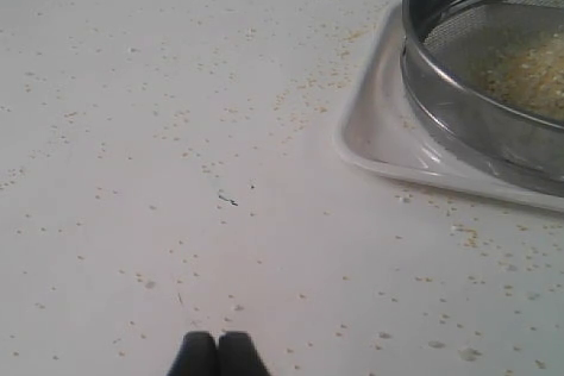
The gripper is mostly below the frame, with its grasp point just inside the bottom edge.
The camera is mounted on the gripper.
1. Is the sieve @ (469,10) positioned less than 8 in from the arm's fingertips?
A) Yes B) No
B
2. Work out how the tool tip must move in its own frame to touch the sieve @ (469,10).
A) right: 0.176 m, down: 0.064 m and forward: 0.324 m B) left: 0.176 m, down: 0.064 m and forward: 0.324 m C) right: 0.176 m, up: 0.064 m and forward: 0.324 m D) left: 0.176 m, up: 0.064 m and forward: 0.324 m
C
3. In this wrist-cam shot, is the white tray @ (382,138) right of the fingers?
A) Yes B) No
A
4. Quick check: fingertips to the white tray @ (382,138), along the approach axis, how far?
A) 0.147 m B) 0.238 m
B
